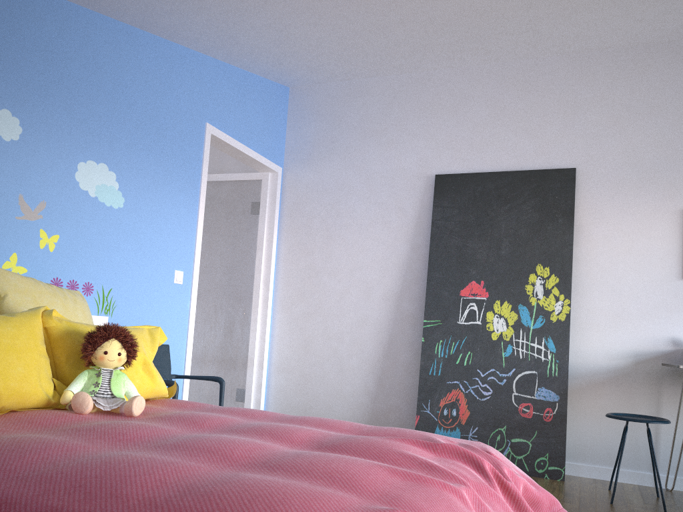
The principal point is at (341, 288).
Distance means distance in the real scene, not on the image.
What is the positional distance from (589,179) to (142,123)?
2.85m

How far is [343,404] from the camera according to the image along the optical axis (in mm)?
4442

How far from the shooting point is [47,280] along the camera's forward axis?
110 inches

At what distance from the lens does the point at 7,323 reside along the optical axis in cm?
192

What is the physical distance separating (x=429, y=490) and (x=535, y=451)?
255 cm

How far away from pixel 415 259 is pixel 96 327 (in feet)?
8.79

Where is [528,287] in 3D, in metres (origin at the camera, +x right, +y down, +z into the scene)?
(1.24, -0.01, 3.90)

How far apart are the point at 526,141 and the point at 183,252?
2457 mm

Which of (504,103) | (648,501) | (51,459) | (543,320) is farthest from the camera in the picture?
(504,103)

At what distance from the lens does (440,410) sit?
13.0 feet

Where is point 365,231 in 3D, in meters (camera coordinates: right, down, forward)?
(0.19, -0.43, 4.52)

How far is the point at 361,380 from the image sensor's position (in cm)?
441

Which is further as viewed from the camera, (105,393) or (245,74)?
(245,74)

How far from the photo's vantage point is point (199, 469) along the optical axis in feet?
4.36

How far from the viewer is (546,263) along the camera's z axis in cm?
389

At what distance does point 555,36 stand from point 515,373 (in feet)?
6.96

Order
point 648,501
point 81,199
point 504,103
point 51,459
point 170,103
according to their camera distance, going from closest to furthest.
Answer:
point 51,459, point 81,199, point 648,501, point 170,103, point 504,103

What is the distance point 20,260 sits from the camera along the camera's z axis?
2.65m

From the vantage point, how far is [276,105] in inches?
186

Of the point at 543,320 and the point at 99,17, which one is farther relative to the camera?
the point at 543,320

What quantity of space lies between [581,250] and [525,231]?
38cm

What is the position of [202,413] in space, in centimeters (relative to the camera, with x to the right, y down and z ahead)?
(-50, 45, 214)
